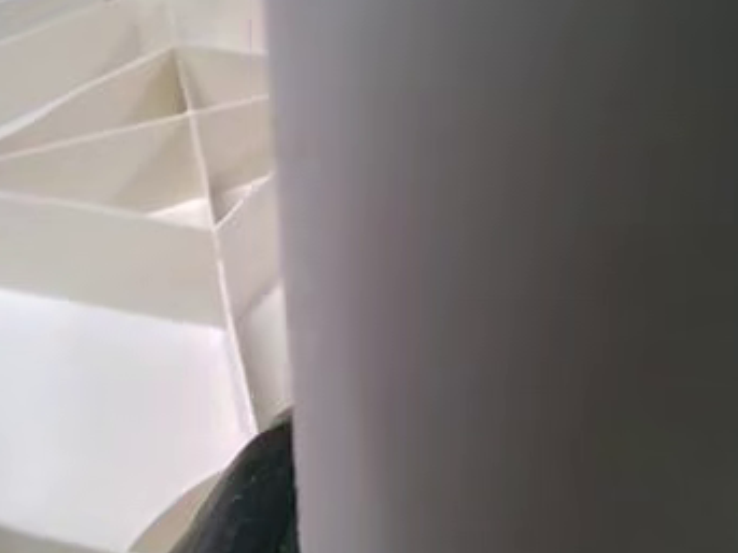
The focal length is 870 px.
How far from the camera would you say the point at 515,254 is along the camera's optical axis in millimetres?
50

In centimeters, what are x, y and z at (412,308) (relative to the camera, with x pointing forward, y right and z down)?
(5.4, 0.3, 0.2)

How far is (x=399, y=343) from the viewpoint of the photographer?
2.18 inches

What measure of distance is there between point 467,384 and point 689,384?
0.044ft

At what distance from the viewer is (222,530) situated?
67 mm

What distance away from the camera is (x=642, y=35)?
4.4cm

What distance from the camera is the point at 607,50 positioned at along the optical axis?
0.045 meters

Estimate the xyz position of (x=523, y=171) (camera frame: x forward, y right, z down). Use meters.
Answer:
(0.048, 0.009, -0.006)

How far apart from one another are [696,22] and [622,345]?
18mm

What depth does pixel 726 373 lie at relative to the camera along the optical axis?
1.92 inches

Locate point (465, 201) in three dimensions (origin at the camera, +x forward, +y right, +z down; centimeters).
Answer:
(5.0, 0.6, -0.4)

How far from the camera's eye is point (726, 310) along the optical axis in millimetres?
47

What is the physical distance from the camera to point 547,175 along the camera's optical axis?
0.048 meters

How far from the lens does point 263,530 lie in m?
0.066
